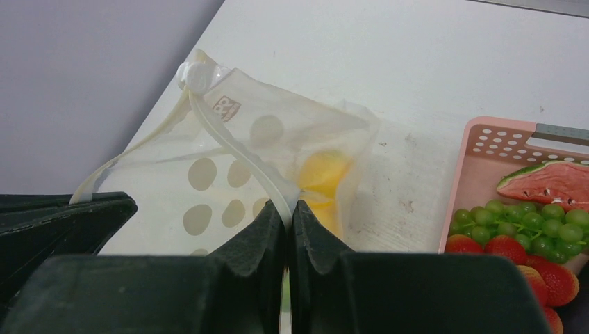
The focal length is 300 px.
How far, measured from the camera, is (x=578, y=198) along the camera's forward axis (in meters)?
0.32

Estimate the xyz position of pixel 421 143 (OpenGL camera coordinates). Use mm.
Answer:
(183, 33, -427)

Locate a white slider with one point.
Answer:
(196, 75)

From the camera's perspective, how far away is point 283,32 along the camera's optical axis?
22.87 inches

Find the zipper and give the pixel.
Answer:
(233, 146)

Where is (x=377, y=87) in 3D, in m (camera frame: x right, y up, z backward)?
(0.136, 0.126, -0.479)

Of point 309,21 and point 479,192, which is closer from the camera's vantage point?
point 479,192

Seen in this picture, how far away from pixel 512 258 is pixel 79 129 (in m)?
0.67

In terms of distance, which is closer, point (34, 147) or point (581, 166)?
point (581, 166)

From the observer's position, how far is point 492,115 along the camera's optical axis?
1.346 feet

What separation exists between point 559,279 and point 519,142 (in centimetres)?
14.6

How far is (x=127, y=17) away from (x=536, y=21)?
66.5 centimetres

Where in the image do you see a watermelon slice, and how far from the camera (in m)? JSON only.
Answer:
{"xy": [549, 183], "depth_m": 0.330}

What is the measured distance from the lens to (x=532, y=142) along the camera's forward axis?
1.091 ft

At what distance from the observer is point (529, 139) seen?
1.082 ft

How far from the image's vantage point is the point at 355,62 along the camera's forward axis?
50.7 centimetres

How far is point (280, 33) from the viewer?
22.93 inches

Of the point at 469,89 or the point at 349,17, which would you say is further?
the point at 349,17

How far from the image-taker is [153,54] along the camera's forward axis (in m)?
0.60

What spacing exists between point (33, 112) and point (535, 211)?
2.336ft
